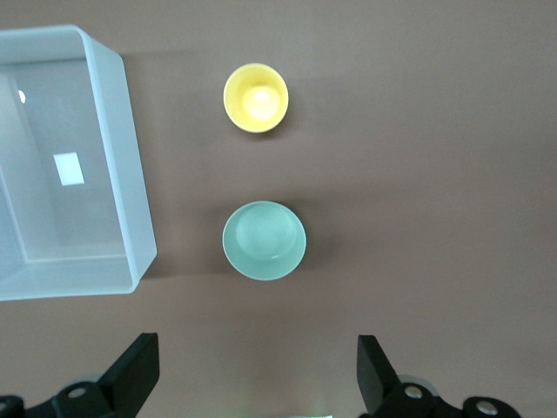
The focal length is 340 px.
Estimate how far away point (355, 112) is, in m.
0.475
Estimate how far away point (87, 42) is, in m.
0.366
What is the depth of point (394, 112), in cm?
47.4
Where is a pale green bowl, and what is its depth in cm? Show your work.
Location: (264, 234)
Edge pixels: (223, 240), (305, 240)
Size in pixels = 305 - 223 = 82 px
Real size ≈ 12.2 cm
Depth = focal length * real size / size in pixels = 340 * 12.2 / 82 = 50.6 cm
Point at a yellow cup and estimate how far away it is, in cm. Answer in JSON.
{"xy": [256, 91], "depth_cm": 46.3}
